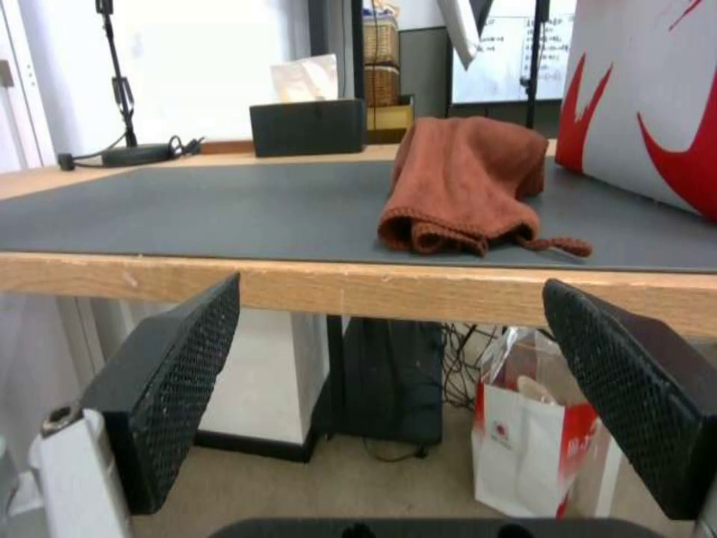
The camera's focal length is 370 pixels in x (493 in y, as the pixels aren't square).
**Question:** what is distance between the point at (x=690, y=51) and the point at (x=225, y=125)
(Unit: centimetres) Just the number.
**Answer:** 96.2

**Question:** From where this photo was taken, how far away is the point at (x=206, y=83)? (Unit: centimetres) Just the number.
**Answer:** 96.0

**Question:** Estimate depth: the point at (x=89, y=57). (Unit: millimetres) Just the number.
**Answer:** 998

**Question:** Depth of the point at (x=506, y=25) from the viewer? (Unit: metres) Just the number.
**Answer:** 2.202

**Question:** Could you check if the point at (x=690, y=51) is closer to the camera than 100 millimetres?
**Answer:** No

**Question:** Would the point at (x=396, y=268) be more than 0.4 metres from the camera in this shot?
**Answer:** No

